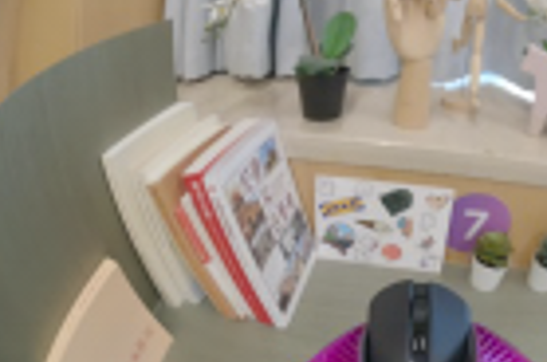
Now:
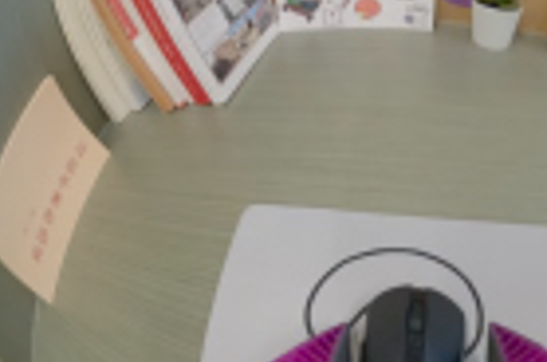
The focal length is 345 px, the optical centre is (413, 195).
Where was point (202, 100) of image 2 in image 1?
[264, 320]
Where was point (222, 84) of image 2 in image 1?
[283, 313]
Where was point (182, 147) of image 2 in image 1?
[254, 360]
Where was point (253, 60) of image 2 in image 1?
[302, 287]
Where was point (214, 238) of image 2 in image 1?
out of view
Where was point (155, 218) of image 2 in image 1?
out of view
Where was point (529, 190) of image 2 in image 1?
out of view
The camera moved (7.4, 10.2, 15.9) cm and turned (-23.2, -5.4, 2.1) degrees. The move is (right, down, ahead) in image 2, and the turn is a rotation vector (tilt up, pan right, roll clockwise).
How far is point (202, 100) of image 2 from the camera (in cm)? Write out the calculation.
In image 1: (264, 320)
Lens distortion: too large to triangulate
Depth by eye: about 32.1 cm
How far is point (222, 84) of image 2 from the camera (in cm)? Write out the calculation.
In image 1: (283, 313)
Lens distortion: too large to triangulate
Depth by eye: about 31.3 cm
